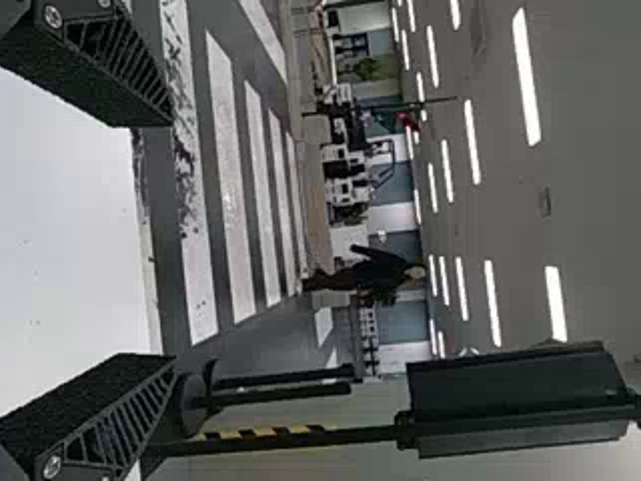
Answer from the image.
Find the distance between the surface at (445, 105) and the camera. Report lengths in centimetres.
804.1 cm

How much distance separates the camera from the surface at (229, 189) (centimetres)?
345.8 cm

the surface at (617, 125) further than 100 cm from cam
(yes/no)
Yes

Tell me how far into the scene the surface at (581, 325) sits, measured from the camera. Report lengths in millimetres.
3483 mm

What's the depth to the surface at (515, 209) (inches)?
192.3 in

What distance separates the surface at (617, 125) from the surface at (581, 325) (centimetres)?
166.7 cm

